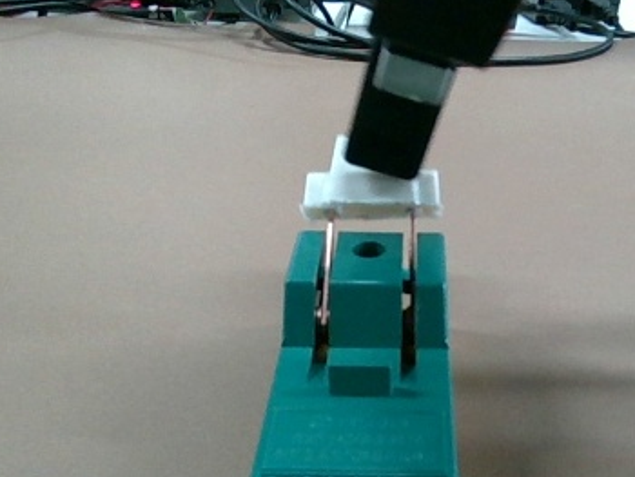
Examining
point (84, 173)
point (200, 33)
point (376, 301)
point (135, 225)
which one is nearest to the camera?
point (376, 301)

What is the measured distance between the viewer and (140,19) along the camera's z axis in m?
0.620

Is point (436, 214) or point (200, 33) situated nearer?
point (436, 214)

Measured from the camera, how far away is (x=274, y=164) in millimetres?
360

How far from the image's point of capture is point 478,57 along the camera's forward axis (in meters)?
0.151

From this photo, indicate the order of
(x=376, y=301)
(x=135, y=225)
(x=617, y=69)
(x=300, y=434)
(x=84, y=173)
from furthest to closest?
1. (x=617, y=69)
2. (x=84, y=173)
3. (x=135, y=225)
4. (x=376, y=301)
5. (x=300, y=434)

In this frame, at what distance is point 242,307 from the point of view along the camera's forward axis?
251mm

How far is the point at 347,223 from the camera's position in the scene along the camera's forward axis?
33.7cm

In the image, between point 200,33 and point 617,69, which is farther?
point 200,33

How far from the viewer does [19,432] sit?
0.203 m

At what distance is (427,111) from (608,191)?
184 millimetres

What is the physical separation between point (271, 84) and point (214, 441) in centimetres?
31.6

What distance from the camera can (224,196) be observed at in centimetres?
32.8

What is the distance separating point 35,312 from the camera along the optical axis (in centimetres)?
25.4

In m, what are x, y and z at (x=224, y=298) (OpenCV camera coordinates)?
(-0.032, 0.022, 0.257)

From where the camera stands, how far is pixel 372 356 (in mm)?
167

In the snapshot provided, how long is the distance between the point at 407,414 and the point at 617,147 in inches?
10.72

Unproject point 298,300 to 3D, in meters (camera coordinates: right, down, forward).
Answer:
(-0.004, 0.015, 0.175)

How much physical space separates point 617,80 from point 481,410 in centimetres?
35.3

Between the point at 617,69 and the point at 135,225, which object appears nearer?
the point at 135,225

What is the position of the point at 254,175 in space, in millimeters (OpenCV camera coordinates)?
(-29, -30, 349)

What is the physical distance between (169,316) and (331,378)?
102 mm

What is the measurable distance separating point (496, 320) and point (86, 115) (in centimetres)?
28.5
